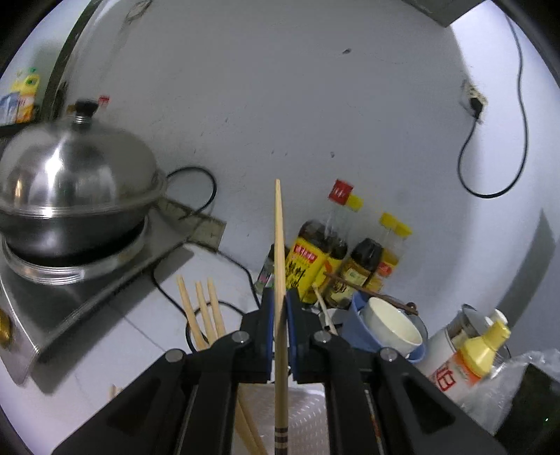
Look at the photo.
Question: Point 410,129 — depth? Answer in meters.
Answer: 0.345

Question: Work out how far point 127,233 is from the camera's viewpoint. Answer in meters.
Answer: 0.239

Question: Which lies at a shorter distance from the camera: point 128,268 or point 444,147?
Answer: point 128,268

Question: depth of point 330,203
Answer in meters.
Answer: 0.329

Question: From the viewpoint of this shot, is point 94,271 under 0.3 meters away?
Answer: Yes.

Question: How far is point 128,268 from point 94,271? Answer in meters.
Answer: 0.050

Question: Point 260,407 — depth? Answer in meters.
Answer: 0.144

